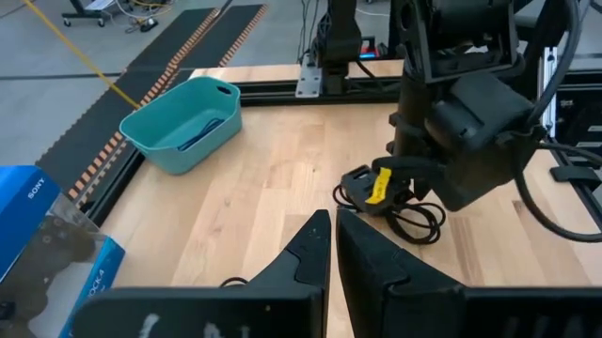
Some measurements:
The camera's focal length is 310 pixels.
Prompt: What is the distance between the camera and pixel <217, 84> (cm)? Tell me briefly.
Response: Roughly 61.6 centimeters from the viewpoint.

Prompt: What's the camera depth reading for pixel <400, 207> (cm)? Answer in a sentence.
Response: That's 42.4 centimeters.

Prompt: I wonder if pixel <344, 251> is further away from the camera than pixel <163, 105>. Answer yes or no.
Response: No

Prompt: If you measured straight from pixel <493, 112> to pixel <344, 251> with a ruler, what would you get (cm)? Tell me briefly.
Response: approx 17.9 centimeters

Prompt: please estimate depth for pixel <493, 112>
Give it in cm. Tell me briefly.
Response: 20.8 centimeters.

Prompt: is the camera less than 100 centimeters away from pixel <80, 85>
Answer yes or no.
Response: No

